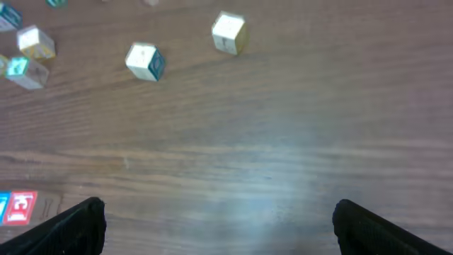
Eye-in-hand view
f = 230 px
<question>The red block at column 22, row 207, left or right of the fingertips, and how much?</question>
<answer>left 199 mm</answer>
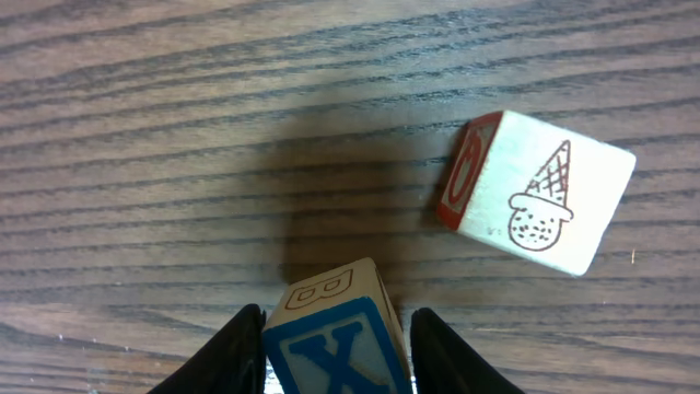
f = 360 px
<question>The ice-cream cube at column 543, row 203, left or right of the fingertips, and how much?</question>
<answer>right 43 mm</answer>
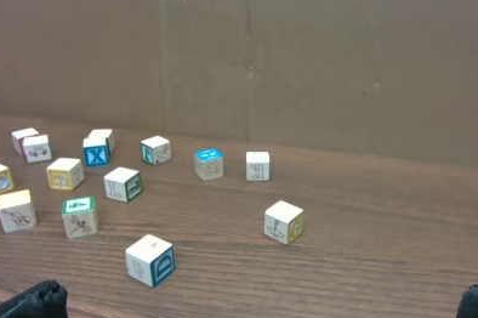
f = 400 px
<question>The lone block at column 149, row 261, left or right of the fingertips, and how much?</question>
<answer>left 106 mm</answer>
